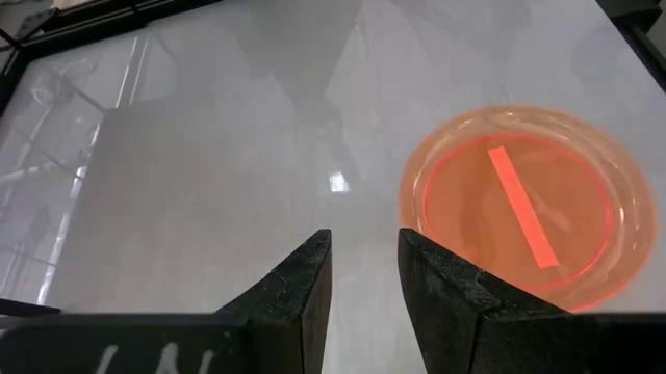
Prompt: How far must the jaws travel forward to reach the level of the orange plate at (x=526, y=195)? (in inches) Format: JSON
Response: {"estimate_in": 5.0}

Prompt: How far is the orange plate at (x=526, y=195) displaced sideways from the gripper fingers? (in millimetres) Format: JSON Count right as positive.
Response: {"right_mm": 125}

